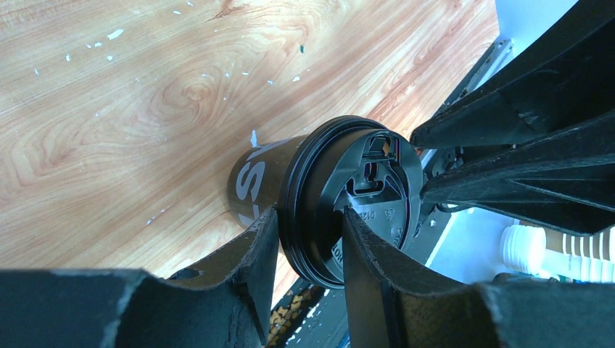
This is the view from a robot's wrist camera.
| hand lateral shift for the black-lidded cup near [336, 168] | right: 11 mm |
| fingertip approach offset of the black-lidded cup near [336, 168] | 8 mm |
